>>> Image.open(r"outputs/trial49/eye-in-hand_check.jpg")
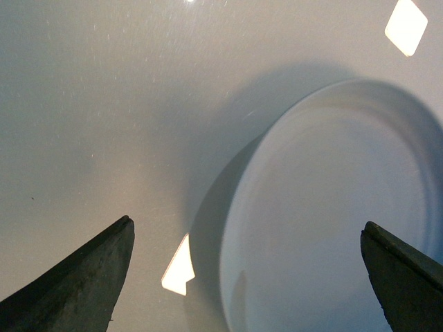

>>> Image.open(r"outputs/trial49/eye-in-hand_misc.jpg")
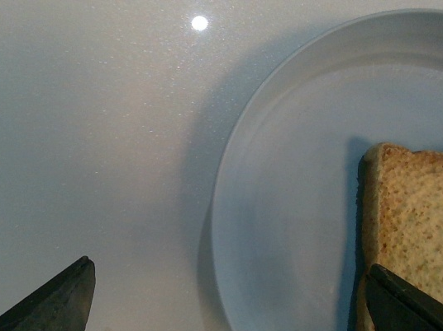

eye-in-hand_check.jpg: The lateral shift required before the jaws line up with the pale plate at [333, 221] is 0.067 m right.
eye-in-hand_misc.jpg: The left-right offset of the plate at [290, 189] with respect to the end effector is 0.035 m right.
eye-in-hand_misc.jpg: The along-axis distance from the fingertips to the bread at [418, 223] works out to 0.042 m.
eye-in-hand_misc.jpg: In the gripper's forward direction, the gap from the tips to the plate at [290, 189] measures 0.061 m.
